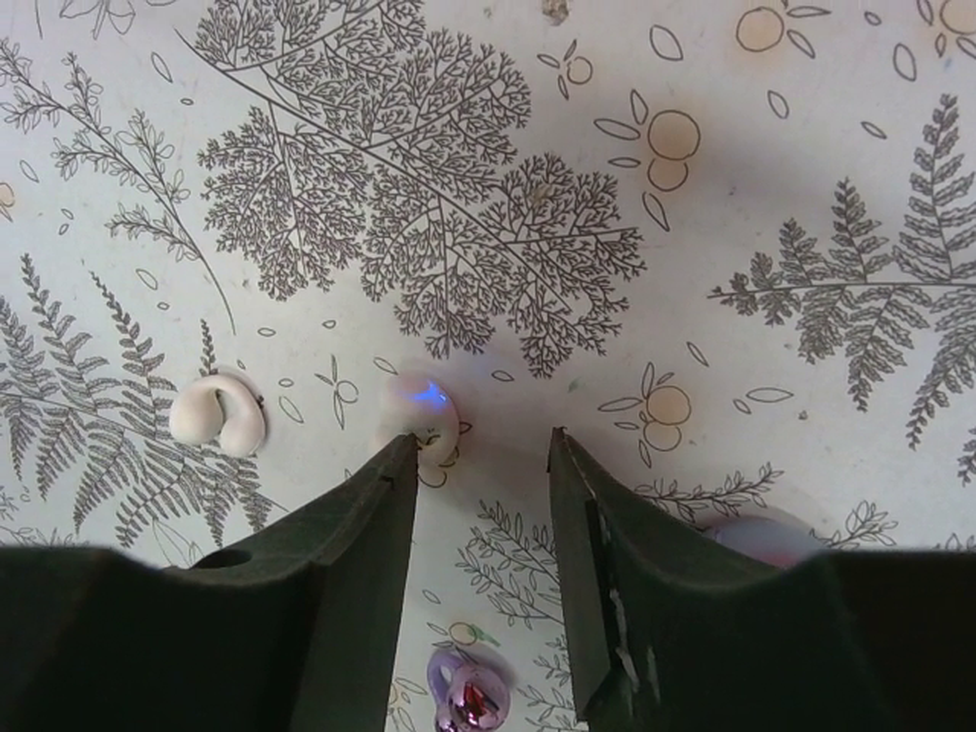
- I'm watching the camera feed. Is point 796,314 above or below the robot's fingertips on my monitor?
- Point 796,314 appears above the robot's fingertips in the photo.
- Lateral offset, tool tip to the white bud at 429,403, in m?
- Seen from the wrist camera, the white bud at 429,403 is offset from the fingertips by 0.014 m to the left.
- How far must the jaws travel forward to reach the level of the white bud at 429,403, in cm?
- Along the gripper's pointing direction, the white bud at 429,403 lies ahead of the fingertips by 1.5 cm.
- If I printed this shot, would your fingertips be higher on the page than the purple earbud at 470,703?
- Yes.
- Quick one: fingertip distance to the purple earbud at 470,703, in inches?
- Measured at the fingertips, my distance to the purple earbud at 470,703 is 3.1 in.
